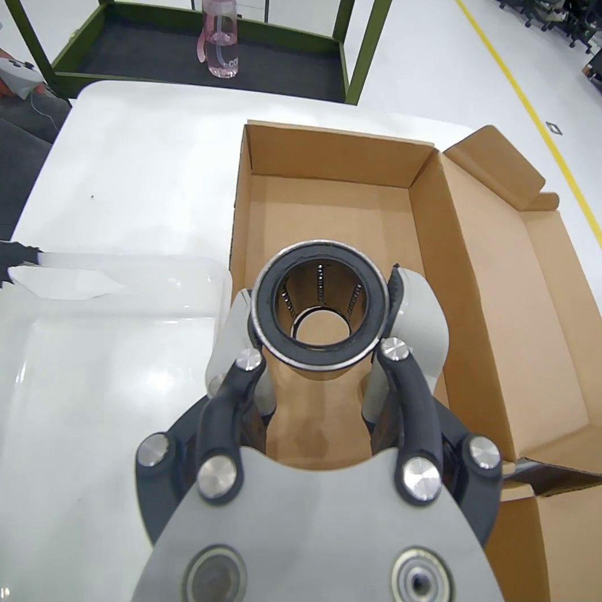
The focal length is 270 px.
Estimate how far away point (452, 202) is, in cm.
27.9
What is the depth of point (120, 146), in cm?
31.5
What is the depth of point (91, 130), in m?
0.317
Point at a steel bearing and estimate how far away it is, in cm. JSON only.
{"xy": [321, 253], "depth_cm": 11.1}
